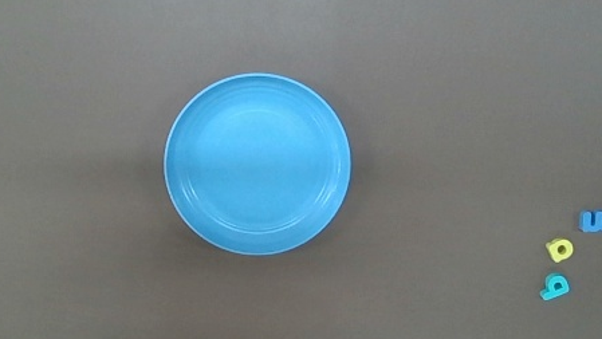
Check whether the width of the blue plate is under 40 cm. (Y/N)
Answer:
Y
